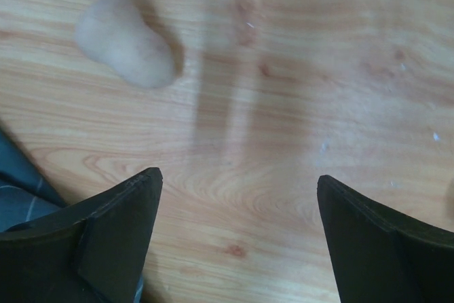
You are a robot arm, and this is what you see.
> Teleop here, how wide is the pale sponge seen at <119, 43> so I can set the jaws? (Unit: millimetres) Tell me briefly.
Approximately 30 mm.
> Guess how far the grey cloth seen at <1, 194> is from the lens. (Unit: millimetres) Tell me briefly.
Looks like 201 mm.
